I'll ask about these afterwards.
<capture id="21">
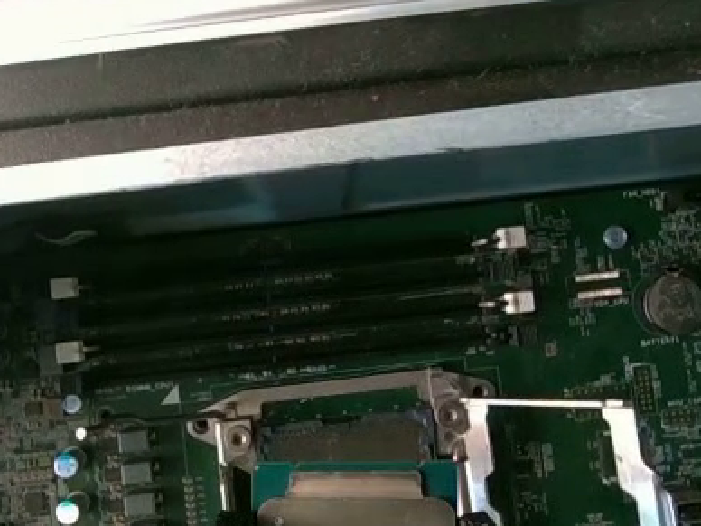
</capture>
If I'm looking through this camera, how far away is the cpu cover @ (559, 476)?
~24.2 centimeters
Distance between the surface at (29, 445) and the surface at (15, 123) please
~17.6 centimeters
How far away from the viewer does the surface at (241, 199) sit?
~22.3 centimeters
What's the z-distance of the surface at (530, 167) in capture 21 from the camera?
~20.6 centimeters
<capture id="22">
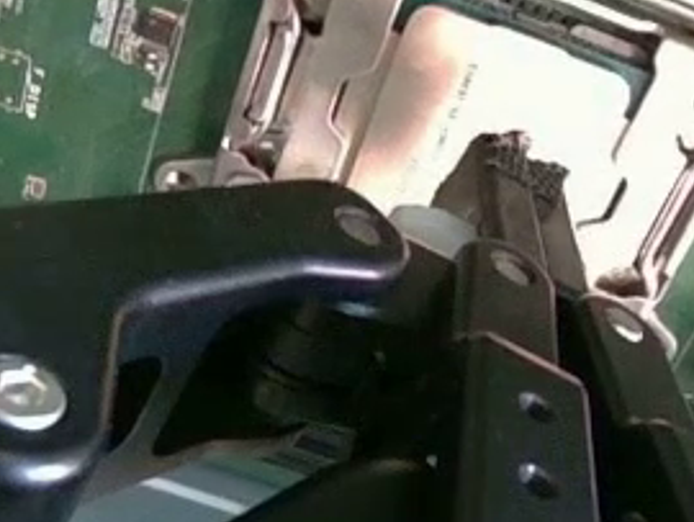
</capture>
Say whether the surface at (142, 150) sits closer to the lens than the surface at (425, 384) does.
no
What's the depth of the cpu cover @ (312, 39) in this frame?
~16.6 centimeters
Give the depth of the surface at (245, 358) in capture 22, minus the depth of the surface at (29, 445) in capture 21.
-12.6 centimeters
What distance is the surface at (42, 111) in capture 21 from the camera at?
~9.2 centimeters
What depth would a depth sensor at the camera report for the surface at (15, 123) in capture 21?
~9.2 centimeters
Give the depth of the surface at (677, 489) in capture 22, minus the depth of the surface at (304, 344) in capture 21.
-14.8 centimeters
